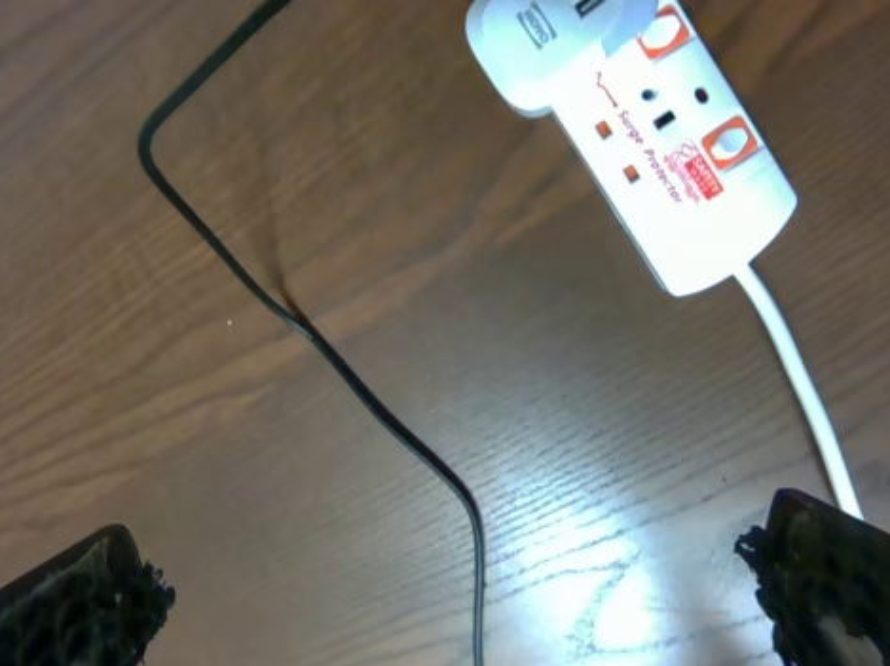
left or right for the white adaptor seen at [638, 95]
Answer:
right
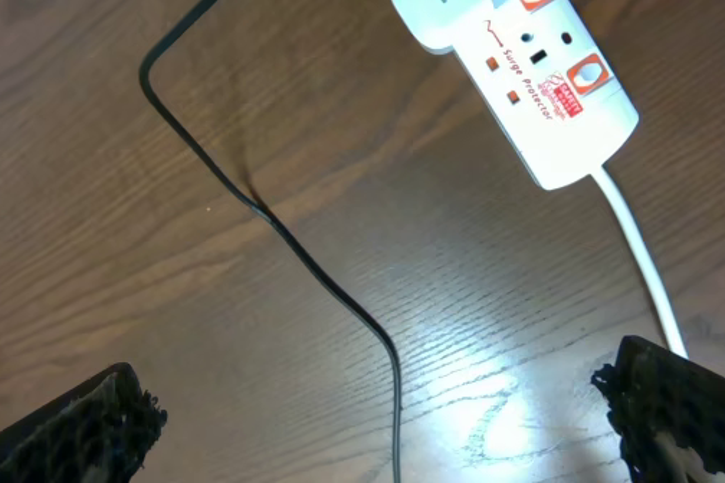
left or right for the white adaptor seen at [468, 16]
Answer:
right
